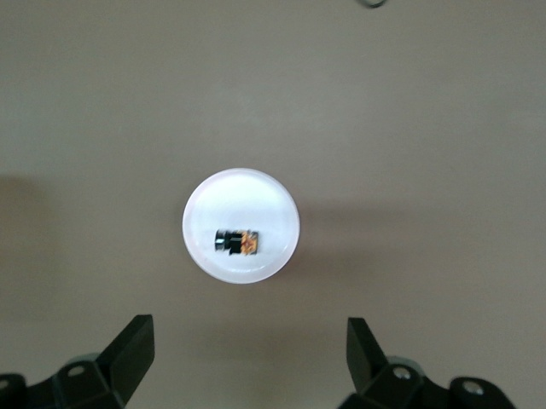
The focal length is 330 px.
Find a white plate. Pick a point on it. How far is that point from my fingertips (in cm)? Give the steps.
Where the fingertips would meet: at (253, 326), depth ≈ 16.4 cm
White plate: at (237, 199), depth ≈ 52.3 cm
Ahead = object depth - fingertip depth = 52.3 - 16.4 = 35.9 cm
Right of the fingertips ≈ -4.9 cm
Down from the fingertips ≈ -6.9 cm
Straight-line distance = sqrt(ahead^2 + right^2 + down^2) = sqrt(35.9^2 + (-4.9)^2 + (-6.9)^2) = 36.9 cm
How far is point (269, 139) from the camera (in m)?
0.514
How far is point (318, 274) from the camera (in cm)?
53.9
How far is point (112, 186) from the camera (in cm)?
53.5
